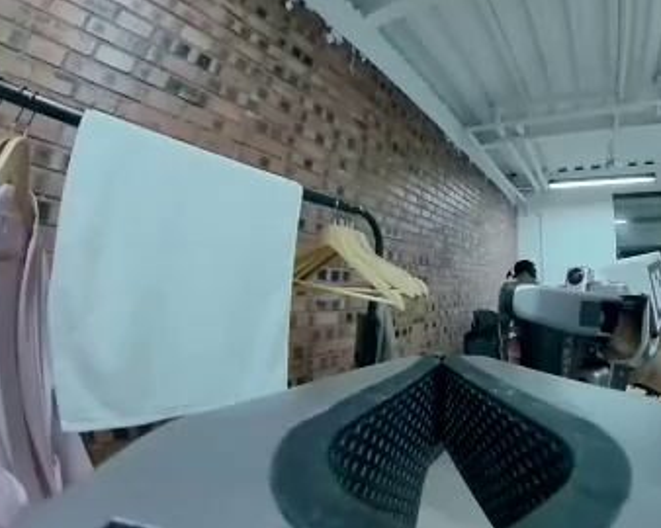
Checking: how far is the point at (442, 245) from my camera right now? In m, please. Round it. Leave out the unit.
2.0
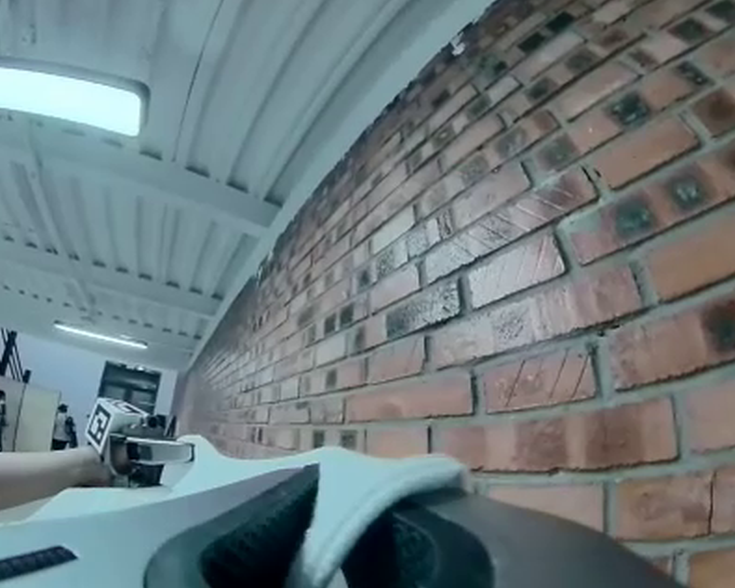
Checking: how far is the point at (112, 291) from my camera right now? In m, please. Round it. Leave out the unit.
2.0
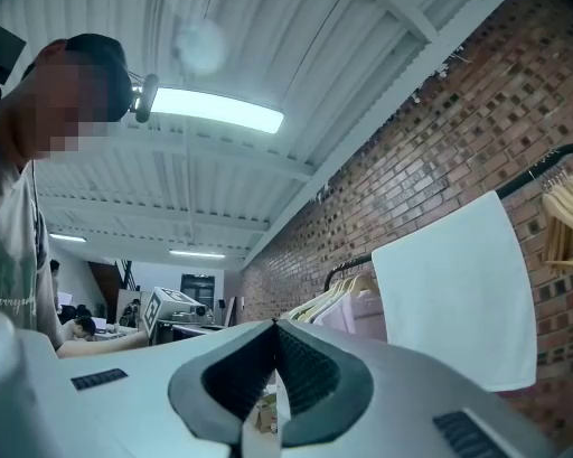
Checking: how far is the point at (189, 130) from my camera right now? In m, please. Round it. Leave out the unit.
1.4
